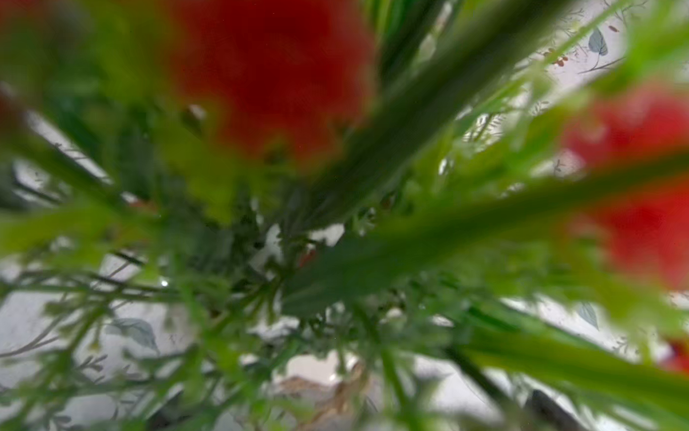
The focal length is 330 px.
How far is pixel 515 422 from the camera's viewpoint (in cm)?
9.1

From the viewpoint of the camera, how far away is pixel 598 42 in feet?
0.897

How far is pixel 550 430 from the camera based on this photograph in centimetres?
7.9

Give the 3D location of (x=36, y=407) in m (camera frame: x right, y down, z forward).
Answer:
(-0.130, 0.076, 0.145)

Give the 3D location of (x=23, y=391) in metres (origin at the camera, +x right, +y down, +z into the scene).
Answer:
(-0.134, 0.069, 0.144)

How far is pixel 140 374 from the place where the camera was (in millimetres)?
151

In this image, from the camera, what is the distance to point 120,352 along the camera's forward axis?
15.4 cm

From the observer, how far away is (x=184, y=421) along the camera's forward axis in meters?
0.090

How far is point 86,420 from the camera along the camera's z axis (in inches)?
5.68

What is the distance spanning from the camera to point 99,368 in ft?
0.493

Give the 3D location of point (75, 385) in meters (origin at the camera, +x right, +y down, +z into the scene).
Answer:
(-0.115, 0.068, 0.146)

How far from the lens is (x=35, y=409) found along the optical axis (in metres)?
0.146
